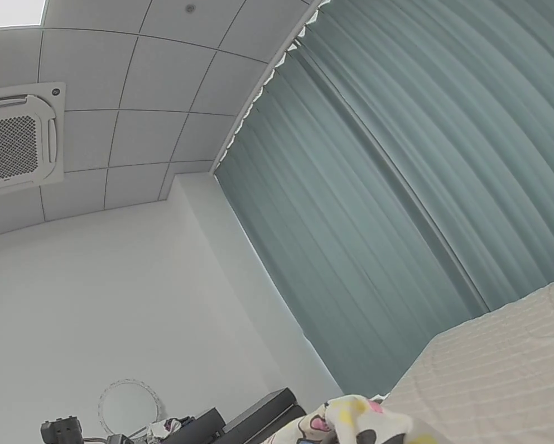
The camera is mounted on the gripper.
1. Which is the more faraway one, the spot at (282, 280) or the spot at (482, 389)?
the spot at (282, 280)
2. Depth ordering question: the spot at (89, 232) in front of the spot at (338, 192) relative to the camera?
no
3. Is the distance from the camera to the spot at (394, 88) greater than the distance to the spot at (283, 64)?
no
4. Please tell me the depth of the spot at (293, 335) as seen from the camera.
2.63 m
5. how far between the spot at (283, 64) and the spot at (89, 232)
2.40 m
